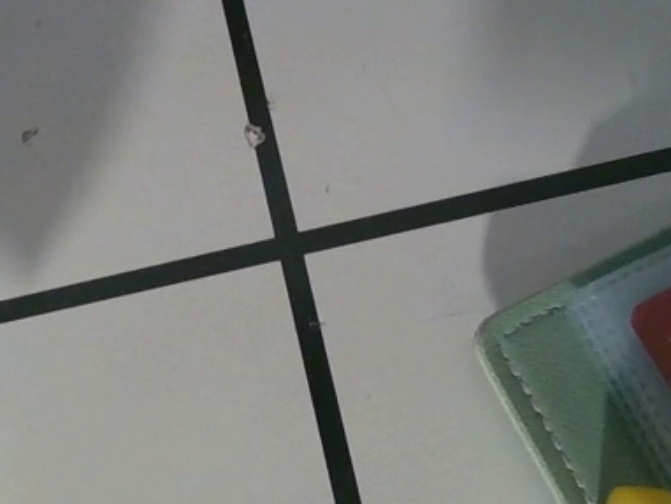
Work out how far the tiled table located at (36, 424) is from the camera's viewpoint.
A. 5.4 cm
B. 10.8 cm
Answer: B
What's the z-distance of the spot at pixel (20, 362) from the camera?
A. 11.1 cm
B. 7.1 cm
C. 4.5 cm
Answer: A
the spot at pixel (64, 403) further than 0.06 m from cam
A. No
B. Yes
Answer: B
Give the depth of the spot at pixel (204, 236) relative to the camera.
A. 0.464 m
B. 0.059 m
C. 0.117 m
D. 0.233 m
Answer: C
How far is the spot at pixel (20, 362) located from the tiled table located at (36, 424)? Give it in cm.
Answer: 1.1 cm
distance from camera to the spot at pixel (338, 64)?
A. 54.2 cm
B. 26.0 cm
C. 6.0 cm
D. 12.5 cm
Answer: D
